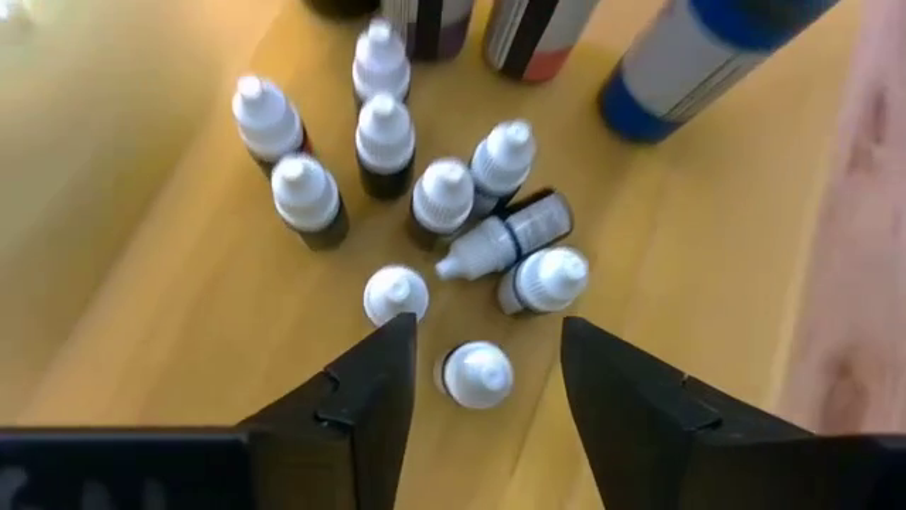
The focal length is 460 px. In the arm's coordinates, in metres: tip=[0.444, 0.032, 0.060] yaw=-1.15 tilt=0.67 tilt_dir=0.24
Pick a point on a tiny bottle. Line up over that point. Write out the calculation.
Tiny bottle: pixel (542, 284)
Where the gripper would land: (491, 343)
Gap right in the image ≈ 0.015 m
Gap up in the image ≈ 0.016 m
Image right, in the arm's axes = (cos(yaw), sin(yaw)) = (cos(-1.15), sin(-1.15)) = (0.408, -0.913)
Image up, in the arm's axes = (-sin(yaw), cos(yaw)) = (0.913, 0.408)
Move = gap right × image right + gap up × image up = 0.015 × (0.408, -0.913) + 0.016 × (0.913, 0.408) = (0.021, -0.007) m
New position = tip + move = (0.444, 0.032) + (0.021, -0.007) = (0.465, 0.025) m
Length of the move = √(0.021² + (-0.007)²) = 0.022 m
Already lined up (within 0.02 m)? 0.022 ≥ 0.02, so no
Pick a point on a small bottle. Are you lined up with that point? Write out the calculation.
Small bottle: pixel (309, 206)
Where the gripper would land: (491, 343)
Gap right in the image ≈ -0.049 m
Gap up in the image ≈ 0.036 m
Image right, in the arm's axes = (cos(yaw), sin(yaw)) = (cos(-1.15), sin(-1.15)) = (0.408, -0.913)
Image up, in the arm's axes = (-sin(yaw), cos(yaw)) = (0.913, 0.408)
Move = gap right × image right + gap up × image up = -0.049 × (0.408, -0.913) + 0.036 × (0.913, 0.408) = (0.013, 0.059) m
New position = tip + move = (0.444, 0.032) + (0.013, 0.059) = (0.457, 0.091) m
Length of the move = √(0.013² + 0.059²) = 0.060 m
Lined up (within 0.02 m)? 0.060 ≥ 0.02, so no
